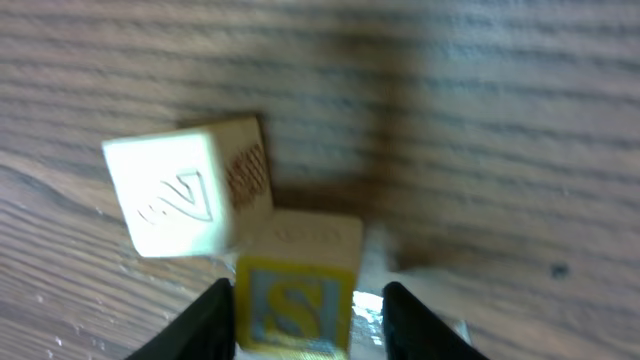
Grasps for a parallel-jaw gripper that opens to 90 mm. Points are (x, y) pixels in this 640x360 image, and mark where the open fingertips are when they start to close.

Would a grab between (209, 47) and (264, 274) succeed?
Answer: Yes

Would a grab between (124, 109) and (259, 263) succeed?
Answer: Yes

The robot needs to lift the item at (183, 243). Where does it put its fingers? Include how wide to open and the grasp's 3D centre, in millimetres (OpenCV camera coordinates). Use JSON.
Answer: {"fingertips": [[113, 77], [317, 260]], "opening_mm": 83, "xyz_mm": [-31, -2, 99]}

